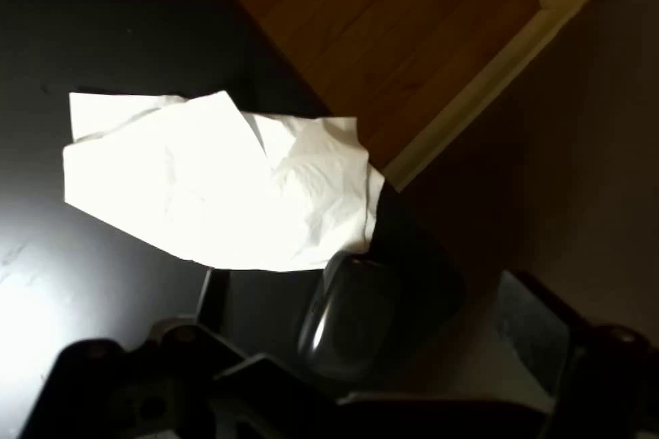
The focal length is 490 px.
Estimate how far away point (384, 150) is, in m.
1.04
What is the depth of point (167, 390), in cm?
11.4
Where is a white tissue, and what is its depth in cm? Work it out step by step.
Position in the image: (243, 189)
Opposite edges: (64, 148), (375, 211)
Apparent size = √((375 - 64)² + (211 - 148)²) = 317 px
Physical size ≈ 20.6 cm
Depth = focal length · physical size / apparent size = 490 · 20.6 / 317 = 31.8 cm
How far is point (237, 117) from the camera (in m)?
0.31
